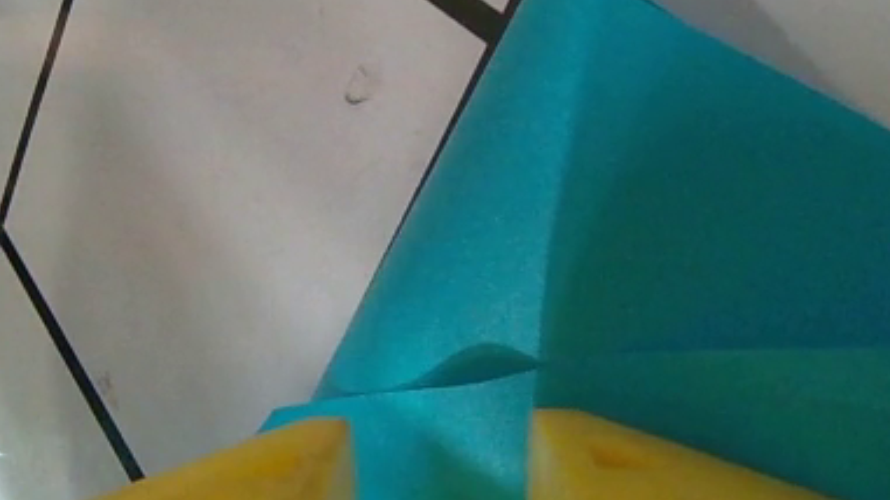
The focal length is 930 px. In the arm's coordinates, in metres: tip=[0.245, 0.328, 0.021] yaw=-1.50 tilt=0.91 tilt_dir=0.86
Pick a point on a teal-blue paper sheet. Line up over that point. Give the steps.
Teal-blue paper sheet: pixel (657, 239)
Spot straight below the gripper: (458, 457)
Error right in the picture ≈ 0.023 m
Error up in the picture ≈ 0.022 m
Picture right, in the arm's axes = (cos(yaw), sin(yaw)) = (cos(-1.50), sin(-1.50)) = (0.071, -0.997)
Picture up, in the arm's axes = (-sin(yaw), cos(yaw)) = (0.997, 0.071)
Move = error right × picture right + error up × picture up = 0.023 × (0.071, -0.997) + 0.022 × (0.997, 0.071) = (0.024, -0.021) m
Goal = tip + move = (0.245, 0.328) + (0.024, -0.021) = (0.269, 0.307) m
Length of the move = √(0.024² + (-0.021)²) = 0.032 m
Lined up before the move (within 0.02 m)? 0.032 ≥ 0.02, so no
